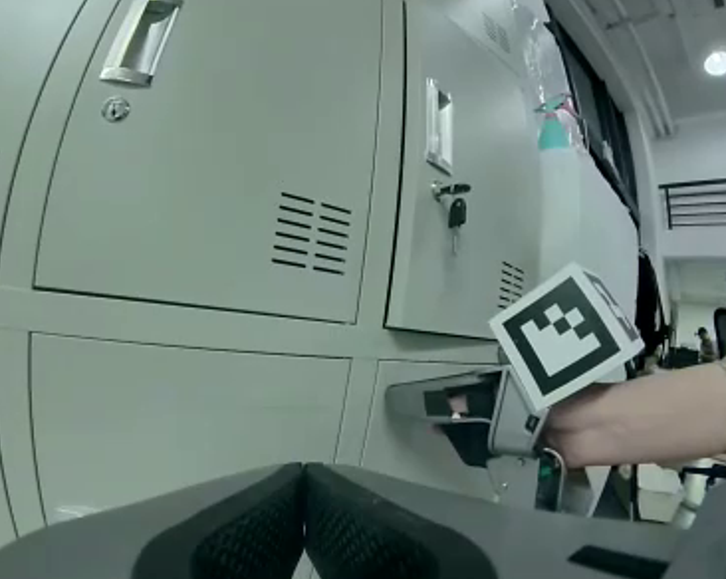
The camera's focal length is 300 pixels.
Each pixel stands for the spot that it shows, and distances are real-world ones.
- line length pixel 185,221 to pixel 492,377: 24.4 cm
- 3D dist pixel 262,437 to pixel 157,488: 10.0 cm
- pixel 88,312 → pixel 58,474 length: 13.7 cm
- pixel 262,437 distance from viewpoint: 22.4 cm
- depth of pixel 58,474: 12.9 cm
